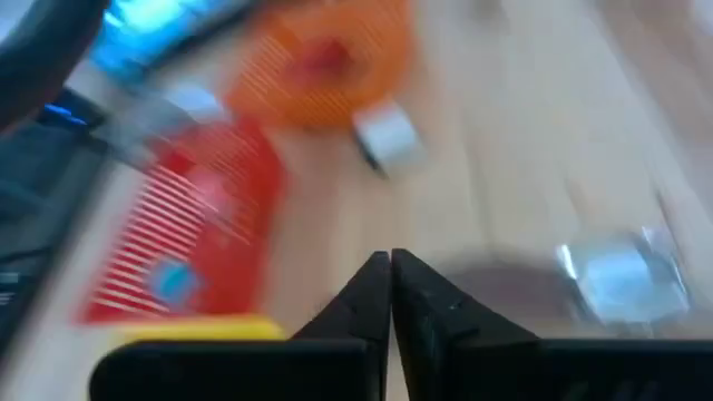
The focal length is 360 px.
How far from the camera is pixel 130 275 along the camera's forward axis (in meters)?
0.255

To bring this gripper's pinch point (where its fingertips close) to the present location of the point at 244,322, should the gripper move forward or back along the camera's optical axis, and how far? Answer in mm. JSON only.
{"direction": "forward", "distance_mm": 43}

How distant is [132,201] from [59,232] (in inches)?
4.30

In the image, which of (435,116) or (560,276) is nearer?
(560,276)

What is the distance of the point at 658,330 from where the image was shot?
0.440 ft

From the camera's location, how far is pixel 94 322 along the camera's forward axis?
0.701 ft

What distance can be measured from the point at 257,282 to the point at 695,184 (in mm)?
232

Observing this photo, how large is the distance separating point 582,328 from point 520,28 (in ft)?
0.665

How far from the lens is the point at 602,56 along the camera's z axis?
20.8cm

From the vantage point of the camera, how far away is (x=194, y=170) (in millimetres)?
308

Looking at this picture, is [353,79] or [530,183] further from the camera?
[353,79]

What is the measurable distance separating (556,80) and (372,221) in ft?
0.454

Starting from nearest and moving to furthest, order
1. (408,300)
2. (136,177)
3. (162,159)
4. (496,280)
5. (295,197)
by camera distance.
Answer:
(408,300) < (496,280) < (295,197) < (162,159) < (136,177)

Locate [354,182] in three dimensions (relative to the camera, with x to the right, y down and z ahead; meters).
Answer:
(-0.003, -0.015, 0.247)

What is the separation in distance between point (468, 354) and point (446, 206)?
0.157 m

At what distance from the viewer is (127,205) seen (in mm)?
381

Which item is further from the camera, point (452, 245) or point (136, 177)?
point (136, 177)

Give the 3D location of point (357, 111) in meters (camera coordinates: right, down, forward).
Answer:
(-0.001, -0.066, 0.258)

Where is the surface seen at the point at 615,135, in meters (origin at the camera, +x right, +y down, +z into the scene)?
(0.129, -0.035, 0.180)

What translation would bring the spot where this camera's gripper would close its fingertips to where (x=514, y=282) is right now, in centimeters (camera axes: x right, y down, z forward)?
(6.2, 1.7, 5.7)

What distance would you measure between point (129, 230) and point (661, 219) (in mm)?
316

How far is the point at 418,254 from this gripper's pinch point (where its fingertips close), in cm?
9.1

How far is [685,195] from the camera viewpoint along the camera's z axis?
0.501 ft

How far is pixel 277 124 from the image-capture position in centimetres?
31.1

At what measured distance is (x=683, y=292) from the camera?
13.7 cm

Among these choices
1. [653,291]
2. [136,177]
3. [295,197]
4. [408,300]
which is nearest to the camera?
[408,300]

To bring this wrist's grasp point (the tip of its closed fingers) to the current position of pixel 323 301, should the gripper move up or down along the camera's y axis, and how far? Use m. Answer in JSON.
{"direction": "down", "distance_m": 0.037}
